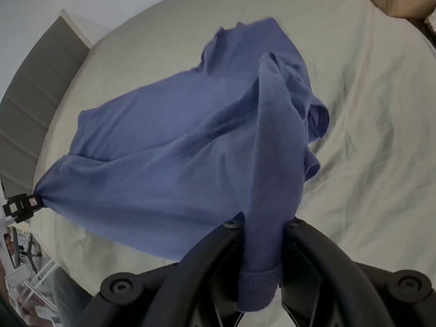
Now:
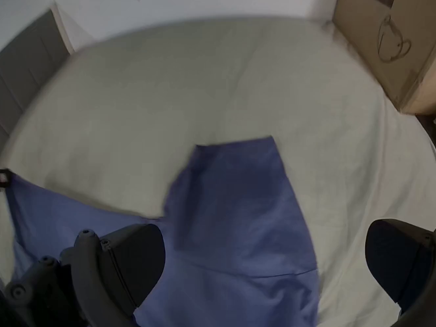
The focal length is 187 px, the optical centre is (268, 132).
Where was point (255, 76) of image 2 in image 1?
[257, 6]
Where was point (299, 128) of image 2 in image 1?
[295, 29]
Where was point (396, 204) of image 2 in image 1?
[389, 72]
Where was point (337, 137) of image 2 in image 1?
[328, 30]
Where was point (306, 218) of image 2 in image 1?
[306, 79]
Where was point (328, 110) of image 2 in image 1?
[319, 16]
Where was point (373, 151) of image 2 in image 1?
[361, 37]
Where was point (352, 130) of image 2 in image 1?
[341, 25]
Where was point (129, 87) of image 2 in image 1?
[156, 41]
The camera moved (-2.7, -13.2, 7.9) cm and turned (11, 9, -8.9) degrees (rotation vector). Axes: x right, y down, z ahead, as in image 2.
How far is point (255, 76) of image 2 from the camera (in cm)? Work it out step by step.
Match in image 1: (257, 6)
Lens distortion: too large to triangulate
Depth by eye ≈ 40.6 cm
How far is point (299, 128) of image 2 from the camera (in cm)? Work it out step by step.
Match in image 1: (295, 29)
Lens distortion: too large to triangulate
Depth by eye ≈ 31.7 cm
